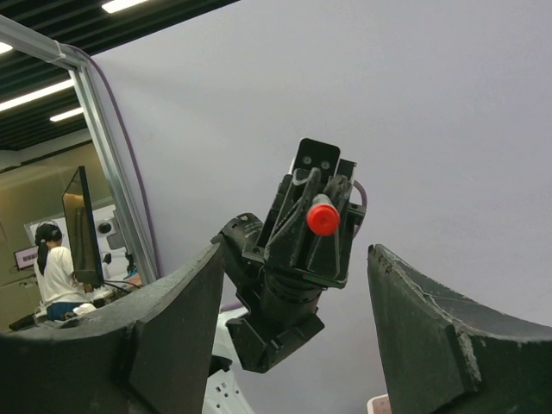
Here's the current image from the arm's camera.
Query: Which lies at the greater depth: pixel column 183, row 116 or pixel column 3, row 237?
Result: pixel column 3, row 237
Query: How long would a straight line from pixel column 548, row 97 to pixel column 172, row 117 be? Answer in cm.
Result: 74.4 centimeters
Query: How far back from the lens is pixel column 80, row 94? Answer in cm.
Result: 78.7 centimeters
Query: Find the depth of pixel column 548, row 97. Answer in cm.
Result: 67.8 centimeters
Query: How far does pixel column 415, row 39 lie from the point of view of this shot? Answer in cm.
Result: 70.0 centimeters
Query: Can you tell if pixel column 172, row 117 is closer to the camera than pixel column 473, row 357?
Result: no
